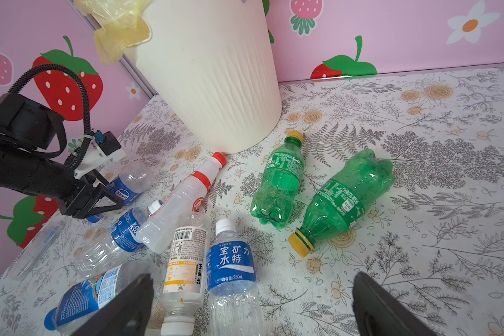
Prompt: If you reflected this image in a mirror held along its side edge, would the reflection show the green soda bottle at [365, 179] to the left or right of the Pocari Sweat bottle at [237, 317]?
Response: left

Prompt: Trimming a strip off just one side edge, which side, right or left, would you crop to cut out the Pocari Sweat bottle at [237, 317] but keep the green soda bottle at [365, 179]?
Response: left

